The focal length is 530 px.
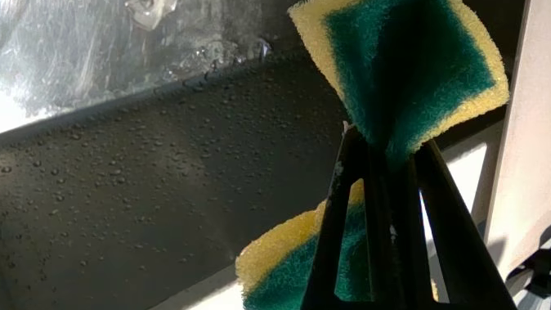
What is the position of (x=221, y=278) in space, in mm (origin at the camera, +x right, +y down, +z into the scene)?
(-30, 71, 312)

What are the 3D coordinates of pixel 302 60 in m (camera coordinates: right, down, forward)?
(0.028, -0.092, 0.525)

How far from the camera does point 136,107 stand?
45.2cm

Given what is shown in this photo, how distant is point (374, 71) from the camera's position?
0.120 metres

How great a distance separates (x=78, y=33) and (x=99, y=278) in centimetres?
19.1

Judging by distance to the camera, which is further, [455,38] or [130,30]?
[130,30]

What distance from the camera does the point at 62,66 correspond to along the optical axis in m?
0.414

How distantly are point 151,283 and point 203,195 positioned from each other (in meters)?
0.080

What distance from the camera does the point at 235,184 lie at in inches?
15.14

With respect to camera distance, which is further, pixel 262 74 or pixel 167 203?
pixel 262 74

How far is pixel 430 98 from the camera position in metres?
0.116

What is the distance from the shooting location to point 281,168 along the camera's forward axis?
0.401 metres

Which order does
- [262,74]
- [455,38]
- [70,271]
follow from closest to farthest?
1. [455,38]
2. [70,271]
3. [262,74]

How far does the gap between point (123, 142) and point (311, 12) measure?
1.030 feet

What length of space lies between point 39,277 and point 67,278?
0.015 meters

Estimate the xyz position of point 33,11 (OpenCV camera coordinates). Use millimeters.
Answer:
(-164, -99, 389)

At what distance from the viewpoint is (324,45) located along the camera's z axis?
4.85 inches

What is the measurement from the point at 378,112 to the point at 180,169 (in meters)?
0.289

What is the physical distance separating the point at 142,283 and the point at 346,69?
0.231 meters

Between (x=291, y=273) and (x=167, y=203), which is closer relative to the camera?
(x=291, y=273)

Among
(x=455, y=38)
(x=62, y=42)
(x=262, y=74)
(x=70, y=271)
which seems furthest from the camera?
(x=262, y=74)

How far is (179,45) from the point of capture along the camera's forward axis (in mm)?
460

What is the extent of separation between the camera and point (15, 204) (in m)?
0.362
